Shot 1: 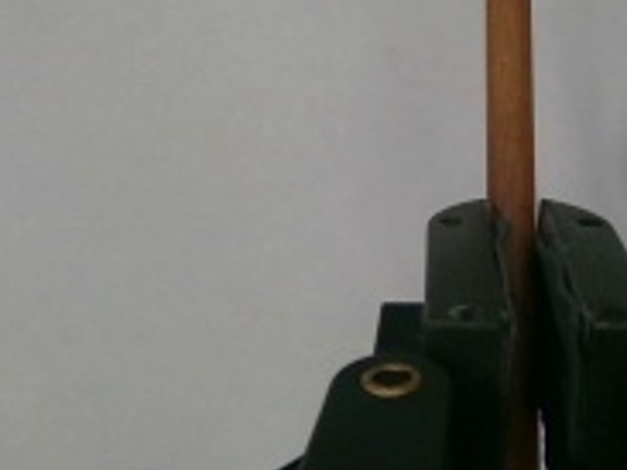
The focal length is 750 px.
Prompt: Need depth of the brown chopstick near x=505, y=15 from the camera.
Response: About 0.102 metres

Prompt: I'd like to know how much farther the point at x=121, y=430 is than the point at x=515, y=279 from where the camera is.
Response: About 0.076 metres

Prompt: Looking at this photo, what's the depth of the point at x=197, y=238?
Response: About 0.181 metres

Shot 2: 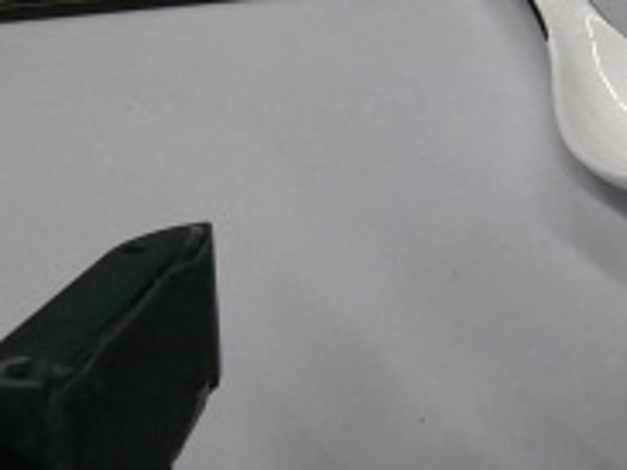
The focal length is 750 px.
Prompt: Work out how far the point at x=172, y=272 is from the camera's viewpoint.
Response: About 0.081 metres

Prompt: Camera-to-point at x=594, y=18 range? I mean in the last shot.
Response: About 0.180 metres

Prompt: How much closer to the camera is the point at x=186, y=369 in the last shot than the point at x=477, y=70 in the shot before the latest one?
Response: 0.093 metres

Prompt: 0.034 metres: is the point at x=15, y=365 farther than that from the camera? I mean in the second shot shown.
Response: Yes

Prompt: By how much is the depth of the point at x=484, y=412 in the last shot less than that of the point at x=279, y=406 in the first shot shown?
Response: 0.025 metres

